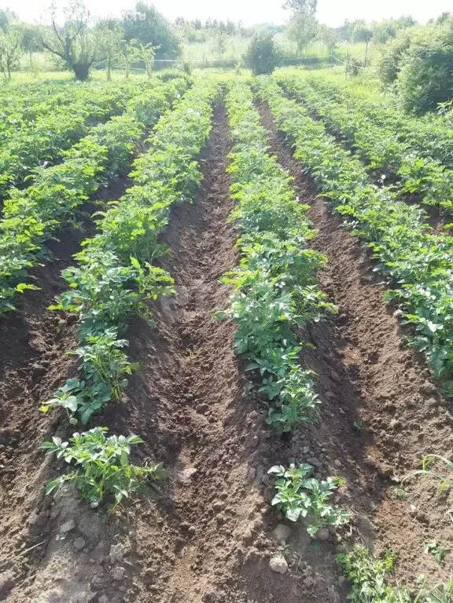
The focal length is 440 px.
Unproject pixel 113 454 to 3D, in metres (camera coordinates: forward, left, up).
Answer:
(3.17, 0.82, -1.11)

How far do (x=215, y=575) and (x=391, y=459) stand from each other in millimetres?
1950

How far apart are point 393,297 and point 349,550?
325 cm

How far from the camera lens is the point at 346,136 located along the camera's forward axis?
12664 millimetres

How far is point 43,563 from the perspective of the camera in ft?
10.0

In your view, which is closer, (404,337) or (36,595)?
(36,595)

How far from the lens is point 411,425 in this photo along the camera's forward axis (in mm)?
4215

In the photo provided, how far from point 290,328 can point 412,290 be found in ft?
4.52

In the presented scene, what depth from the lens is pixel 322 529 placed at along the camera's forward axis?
3152 mm

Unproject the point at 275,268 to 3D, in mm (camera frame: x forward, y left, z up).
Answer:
(5180, -582, 396)

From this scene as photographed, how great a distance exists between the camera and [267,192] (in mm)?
7125

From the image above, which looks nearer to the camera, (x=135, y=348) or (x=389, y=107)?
(x=135, y=348)

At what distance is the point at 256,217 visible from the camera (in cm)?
662

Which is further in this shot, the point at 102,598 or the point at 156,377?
the point at 156,377

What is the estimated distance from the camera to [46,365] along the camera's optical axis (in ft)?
16.1

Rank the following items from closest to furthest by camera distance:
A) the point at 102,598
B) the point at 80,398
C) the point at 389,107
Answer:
the point at 102,598 → the point at 80,398 → the point at 389,107

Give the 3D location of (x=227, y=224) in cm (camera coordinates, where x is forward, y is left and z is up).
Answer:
(848, -2, 150)

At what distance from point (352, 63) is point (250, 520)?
35.3 metres

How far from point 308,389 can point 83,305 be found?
262cm

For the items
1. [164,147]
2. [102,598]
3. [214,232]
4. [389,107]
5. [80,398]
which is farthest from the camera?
[389,107]

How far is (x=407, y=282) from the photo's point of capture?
17.6 feet

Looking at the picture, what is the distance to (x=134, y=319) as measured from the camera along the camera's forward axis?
514 centimetres

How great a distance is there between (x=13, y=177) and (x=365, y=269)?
6284 mm
